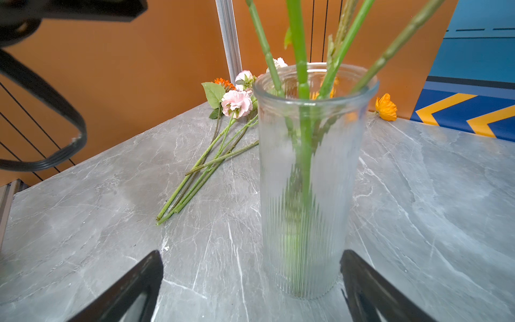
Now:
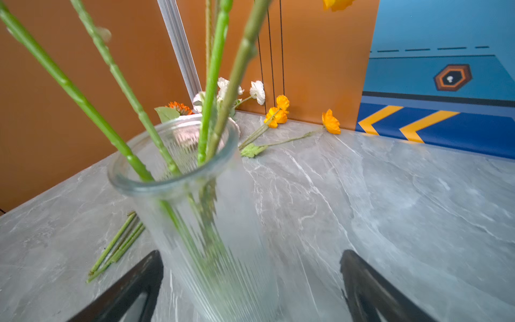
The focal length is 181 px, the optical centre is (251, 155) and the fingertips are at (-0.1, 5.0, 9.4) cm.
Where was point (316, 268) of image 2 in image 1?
[375, 242]
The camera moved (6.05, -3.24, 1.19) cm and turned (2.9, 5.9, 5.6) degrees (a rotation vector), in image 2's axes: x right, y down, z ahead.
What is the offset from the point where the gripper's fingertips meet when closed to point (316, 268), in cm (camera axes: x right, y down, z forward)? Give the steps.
Same point in image 1: (375, 242)
Lens distortion: small
Corrected for the turn = (375, 242) rotated by (-2.9, -5.9, -5.6) degrees = (360, 236)
Parallax in x = 360 − 316 = 44 px
Pixels from centre = 360 − 251 = 109 px
Depth = (focal length × move right − pixels from centre × move ahead) / parallax = (181 × 6.05 − 109 × 1.19) / 44 = (1095.05 − 129.71) / 44 = 965.34 / 44 = 21.9 cm
Right of the camera ≈ 7.9 cm
Down from the camera ≈ 12.8 cm
Offset = (right, down, depth) − fingertips = (7.9, 12.8, 21.9) − (-0.1, 5.0, 9.4) = (8.0, 7.8, 12.5) cm
Would closing now pinch that exact spot? no
